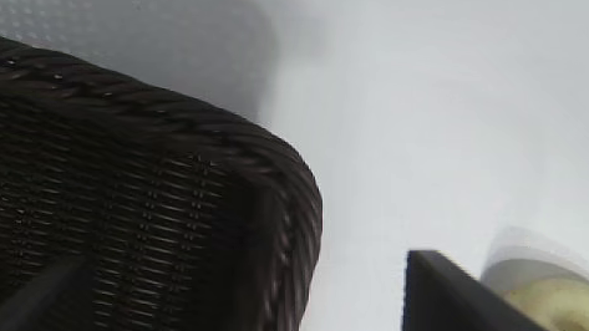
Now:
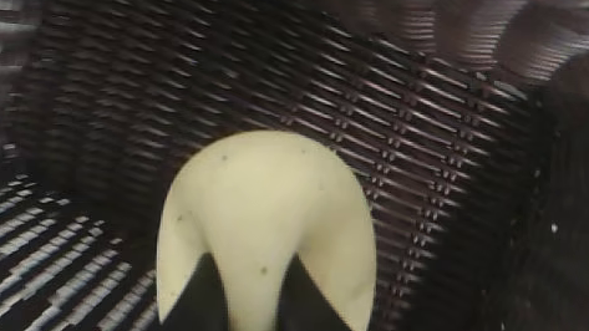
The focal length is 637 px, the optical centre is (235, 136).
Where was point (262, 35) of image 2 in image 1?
[42, 135]
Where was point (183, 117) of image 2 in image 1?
out of view
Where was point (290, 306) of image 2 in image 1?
on the gripper
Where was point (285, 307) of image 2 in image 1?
on the gripper
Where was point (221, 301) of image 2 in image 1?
on the gripper
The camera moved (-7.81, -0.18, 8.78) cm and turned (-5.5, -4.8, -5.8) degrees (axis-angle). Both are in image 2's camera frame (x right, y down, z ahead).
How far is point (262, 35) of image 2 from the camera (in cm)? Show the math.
Same point in image 1: (42, 135)
Lens distortion: small
Without the rotation = (42, 135) rotated by (5.5, 4.8, 5.8) degrees = (102, 58)
Parallax in x = 102 - 262 = -160 px
Pixels from centre = 102 - 235 = -133 px
Depth = (focal length * move right - pixels from centre * move ahead) / parallax = (637 * (-7.81) - (-133) * 8.78) / (-160) = (-4974.97 - (-1167.74)) / (-160) = -3807.23 / (-160) = 23.8 cm
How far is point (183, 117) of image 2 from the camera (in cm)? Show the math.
Same point in image 1: out of view, so can't triangulate
Estimated depth ≈ 24.8 cm
